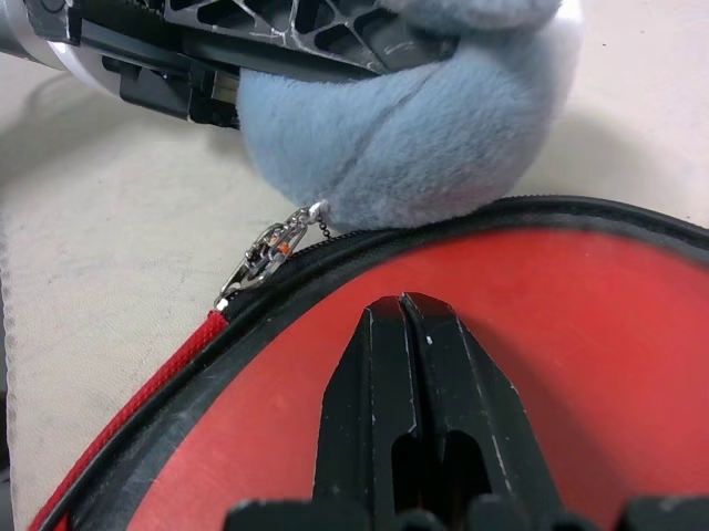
> Give the depth of pixel column 524, row 242 relative to the camera.
[A] 0.109 metres
[B] 0.064 metres
A
> hey which is further back, pixel column 365, row 47 or pixel column 213, row 139
[A] pixel column 365, row 47
[B] pixel column 213, row 139
B
> Say how much deeper pixel column 193, row 193 sits than pixel column 545, row 353.
[A] 0.144 metres
[B] 0.068 metres
B
> What's the range from the camera to pixel column 378, row 396?
[A] 0.037 metres
[B] 0.065 metres
B
> What's the camera depth reading for pixel column 521, row 128?
[A] 0.089 metres
[B] 0.048 metres
A
